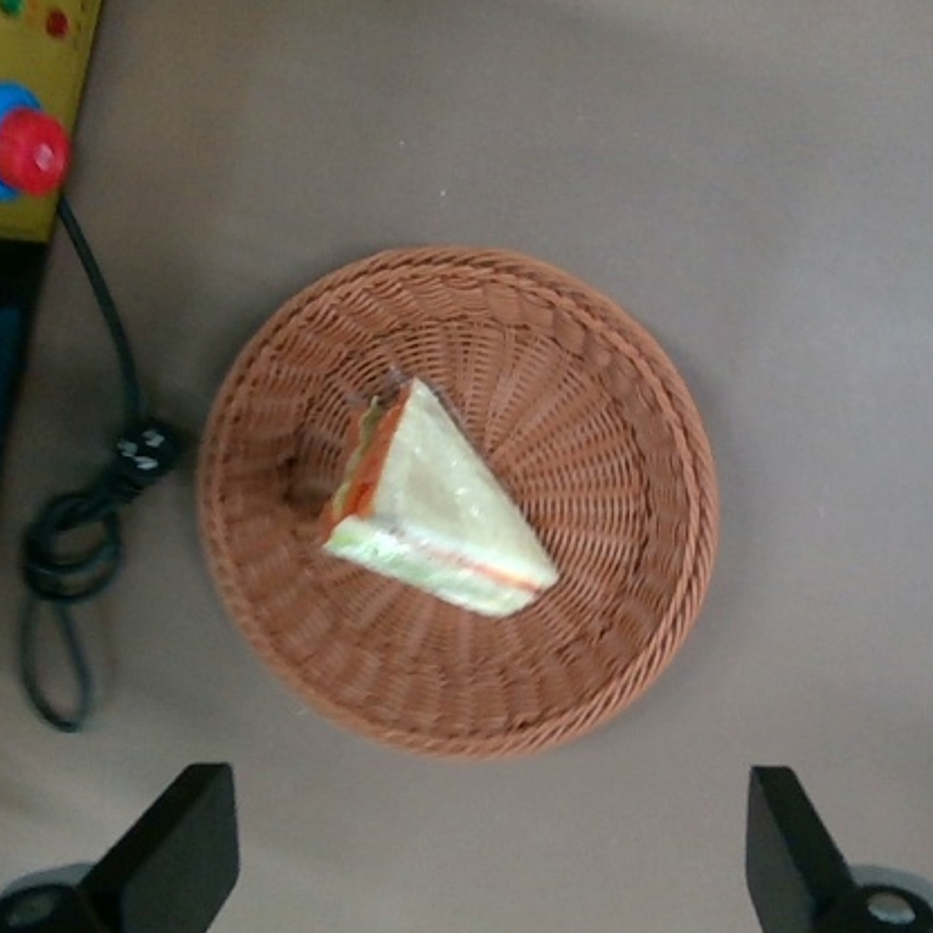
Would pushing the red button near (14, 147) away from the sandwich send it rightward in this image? No.
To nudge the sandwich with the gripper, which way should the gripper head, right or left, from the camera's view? Left.
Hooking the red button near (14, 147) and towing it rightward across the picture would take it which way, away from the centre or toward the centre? Toward the centre.
